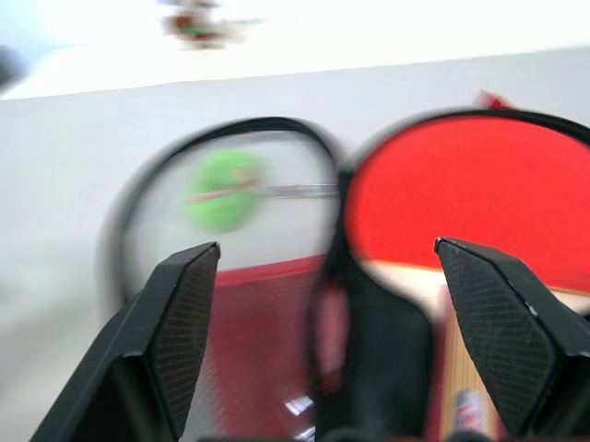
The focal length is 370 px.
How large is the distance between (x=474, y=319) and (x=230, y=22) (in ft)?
1.86

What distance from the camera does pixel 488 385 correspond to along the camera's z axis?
0.08 metres

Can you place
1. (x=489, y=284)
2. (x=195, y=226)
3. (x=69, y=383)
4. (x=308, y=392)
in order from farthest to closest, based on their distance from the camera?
(x=195, y=226) → (x=308, y=392) → (x=489, y=284) → (x=69, y=383)

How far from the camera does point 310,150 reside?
0.31 m

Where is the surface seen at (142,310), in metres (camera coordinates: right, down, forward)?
(-0.028, 0.017, 0.068)

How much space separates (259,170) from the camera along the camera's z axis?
30.0 cm

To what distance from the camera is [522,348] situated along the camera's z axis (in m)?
0.07

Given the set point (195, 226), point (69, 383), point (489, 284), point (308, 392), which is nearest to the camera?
point (69, 383)

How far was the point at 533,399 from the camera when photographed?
0.07m

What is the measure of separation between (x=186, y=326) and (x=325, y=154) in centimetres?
24.2

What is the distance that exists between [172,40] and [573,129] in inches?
20.08

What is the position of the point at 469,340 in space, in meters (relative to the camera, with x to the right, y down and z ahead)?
(0.045, 0.030, 0.091)

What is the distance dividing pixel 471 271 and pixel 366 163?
19.1 centimetres

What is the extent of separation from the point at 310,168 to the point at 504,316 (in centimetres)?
22.7

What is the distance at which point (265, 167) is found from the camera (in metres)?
0.30

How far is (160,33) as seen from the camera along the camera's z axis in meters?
0.56

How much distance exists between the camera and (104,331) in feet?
0.21

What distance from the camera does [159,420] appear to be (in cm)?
6.7

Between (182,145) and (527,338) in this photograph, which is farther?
(182,145)

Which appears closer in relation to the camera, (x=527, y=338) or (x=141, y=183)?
(x=527, y=338)

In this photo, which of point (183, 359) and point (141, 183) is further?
point (141, 183)

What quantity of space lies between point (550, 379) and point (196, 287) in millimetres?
72

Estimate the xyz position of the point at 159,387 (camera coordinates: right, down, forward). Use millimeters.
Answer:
(-23, 29, 63)
